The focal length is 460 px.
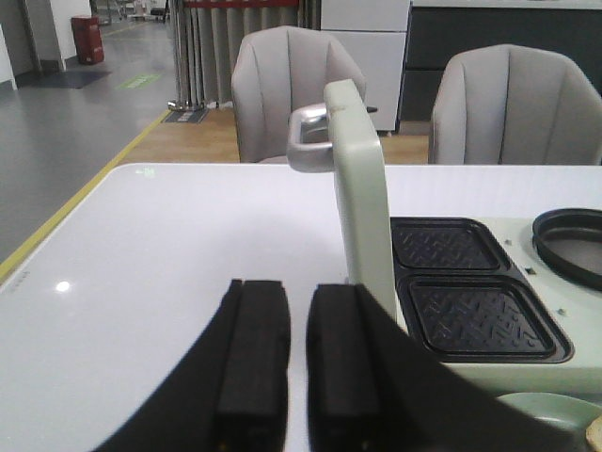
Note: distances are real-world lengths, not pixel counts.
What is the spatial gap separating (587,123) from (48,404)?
1358 millimetres

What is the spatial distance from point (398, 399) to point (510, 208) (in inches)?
29.64

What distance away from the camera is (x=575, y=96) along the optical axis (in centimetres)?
127.0

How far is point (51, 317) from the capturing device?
1.673ft

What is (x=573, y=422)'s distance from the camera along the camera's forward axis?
38.5cm

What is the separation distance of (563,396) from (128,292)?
45.8 centimetres

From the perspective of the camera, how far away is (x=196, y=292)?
0.552 m

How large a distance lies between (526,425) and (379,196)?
0.242 meters

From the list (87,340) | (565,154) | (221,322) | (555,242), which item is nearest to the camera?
(221,322)

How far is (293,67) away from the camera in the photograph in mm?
1703

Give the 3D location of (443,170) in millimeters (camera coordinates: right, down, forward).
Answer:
(272, -66, 889)

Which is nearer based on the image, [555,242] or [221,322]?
[221,322]

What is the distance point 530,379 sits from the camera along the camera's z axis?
38.4cm

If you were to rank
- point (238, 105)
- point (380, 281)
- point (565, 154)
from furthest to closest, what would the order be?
point (238, 105)
point (565, 154)
point (380, 281)

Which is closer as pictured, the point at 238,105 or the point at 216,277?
the point at 216,277

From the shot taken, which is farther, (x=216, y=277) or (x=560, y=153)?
(x=560, y=153)

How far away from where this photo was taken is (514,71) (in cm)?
133.8

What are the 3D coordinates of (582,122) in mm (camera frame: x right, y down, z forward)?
(760, -222, 1259)

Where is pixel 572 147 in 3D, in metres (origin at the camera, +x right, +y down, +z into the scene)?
(0.747, -0.159, 1.286)

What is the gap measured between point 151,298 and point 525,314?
399 mm

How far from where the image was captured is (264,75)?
1656 mm

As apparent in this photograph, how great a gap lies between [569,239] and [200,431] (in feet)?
1.946

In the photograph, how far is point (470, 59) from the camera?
4.355ft
